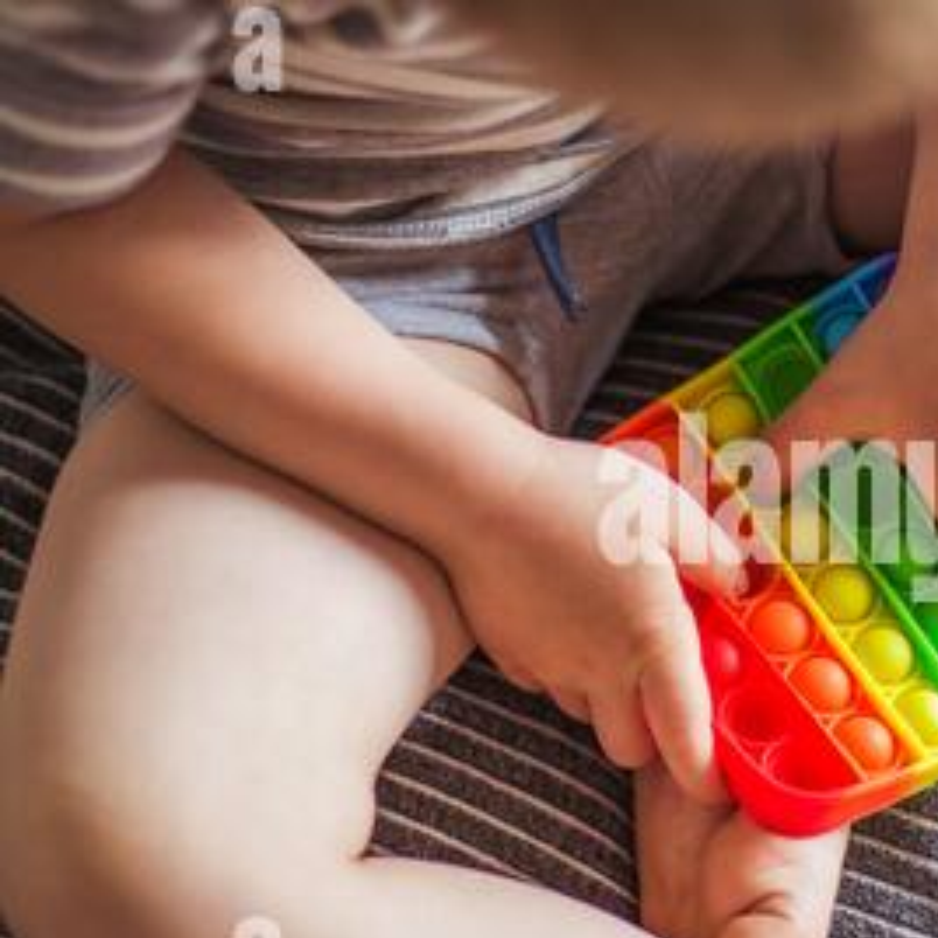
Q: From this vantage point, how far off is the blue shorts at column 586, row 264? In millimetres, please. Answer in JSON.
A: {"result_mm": 818}
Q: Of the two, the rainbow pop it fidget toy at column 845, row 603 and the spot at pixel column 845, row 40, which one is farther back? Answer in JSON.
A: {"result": "rainbow pop it fidget toy at column 845, row 603"}
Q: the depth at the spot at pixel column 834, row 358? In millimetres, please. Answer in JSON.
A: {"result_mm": 808}
